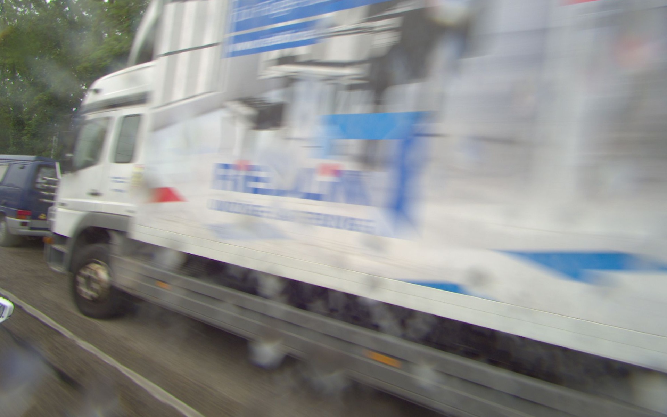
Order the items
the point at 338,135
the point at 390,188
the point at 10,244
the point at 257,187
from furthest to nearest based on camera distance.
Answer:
the point at 10,244 > the point at 257,187 > the point at 338,135 > the point at 390,188

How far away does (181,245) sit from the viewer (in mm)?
3095

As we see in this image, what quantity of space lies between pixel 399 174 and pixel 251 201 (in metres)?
1.19

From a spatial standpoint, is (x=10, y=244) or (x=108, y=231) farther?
(x=10, y=244)

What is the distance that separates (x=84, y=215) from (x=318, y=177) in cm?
358

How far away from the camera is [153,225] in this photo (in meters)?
3.32

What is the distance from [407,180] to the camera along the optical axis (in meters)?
2.16

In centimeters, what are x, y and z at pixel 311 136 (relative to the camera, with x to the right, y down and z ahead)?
(-17, -58, 252)

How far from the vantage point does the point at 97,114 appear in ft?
14.4

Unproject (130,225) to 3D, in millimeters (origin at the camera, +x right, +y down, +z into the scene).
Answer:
(-2127, 75, 3564)

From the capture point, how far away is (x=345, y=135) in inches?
93.8

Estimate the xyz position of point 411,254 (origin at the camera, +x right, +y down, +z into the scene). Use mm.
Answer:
(467, 219, 2099)

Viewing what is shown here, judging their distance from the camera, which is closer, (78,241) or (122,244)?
(122,244)

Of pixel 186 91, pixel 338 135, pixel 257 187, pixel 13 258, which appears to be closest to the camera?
pixel 338 135

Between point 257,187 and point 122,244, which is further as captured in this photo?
point 122,244

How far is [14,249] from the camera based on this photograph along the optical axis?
287 inches

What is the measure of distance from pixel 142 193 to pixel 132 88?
5.04ft

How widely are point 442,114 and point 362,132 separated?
1.71 ft

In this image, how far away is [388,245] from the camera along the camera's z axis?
2.18 meters

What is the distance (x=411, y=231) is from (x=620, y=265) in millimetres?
1021

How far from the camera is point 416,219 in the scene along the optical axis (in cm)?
212

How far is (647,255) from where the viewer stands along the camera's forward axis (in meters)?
1.57

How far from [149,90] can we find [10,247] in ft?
21.3
